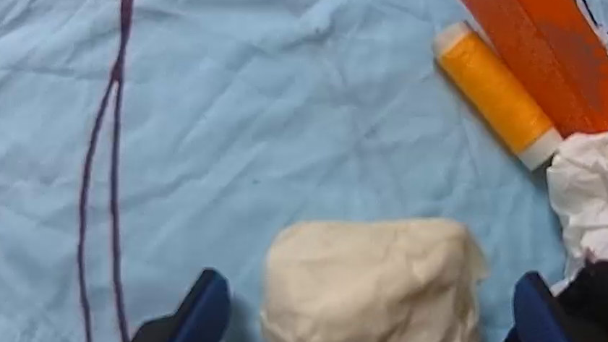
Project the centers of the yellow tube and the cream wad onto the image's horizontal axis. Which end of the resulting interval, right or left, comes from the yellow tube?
Right
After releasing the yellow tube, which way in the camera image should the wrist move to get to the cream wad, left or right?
Left
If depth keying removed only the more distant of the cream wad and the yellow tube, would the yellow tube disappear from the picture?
Yes
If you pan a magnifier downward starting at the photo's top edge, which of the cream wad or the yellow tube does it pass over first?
The yellow tube
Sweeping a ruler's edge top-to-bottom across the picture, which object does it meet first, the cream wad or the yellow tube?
The yellow tube
